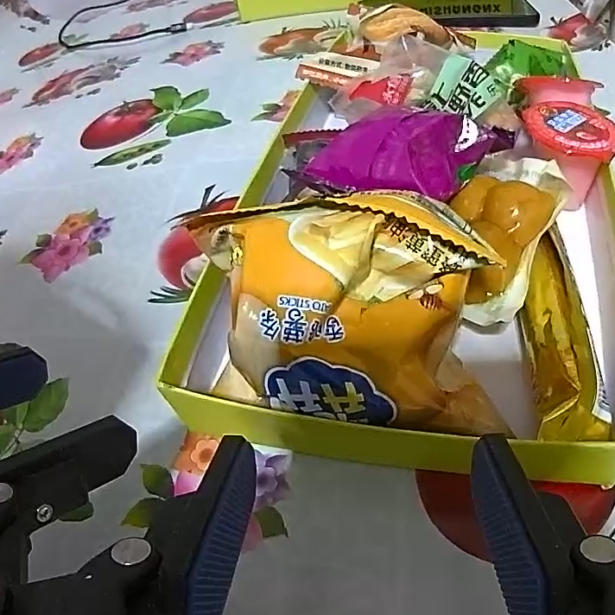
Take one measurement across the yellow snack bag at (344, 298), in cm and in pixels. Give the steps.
True size ≈ 6.3 cm
Opposite edges: (340, 197), (349, 420)
Apparent size = √((349 − 340)² + (420 − 197)²) = 223 px
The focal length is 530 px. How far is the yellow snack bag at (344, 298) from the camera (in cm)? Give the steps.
Distance from the camera = focal length × true size / apparent size = 530 × 6.3 / 223 = 15.0 cm
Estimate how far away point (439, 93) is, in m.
0.225
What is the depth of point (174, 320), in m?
0.223
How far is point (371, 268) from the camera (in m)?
0.149
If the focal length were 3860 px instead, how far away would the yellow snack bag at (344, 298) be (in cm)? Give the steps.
Distance from the camera = focal length × true size / apparent size = 3860 × 6.3 / 223 = 109.0 cm
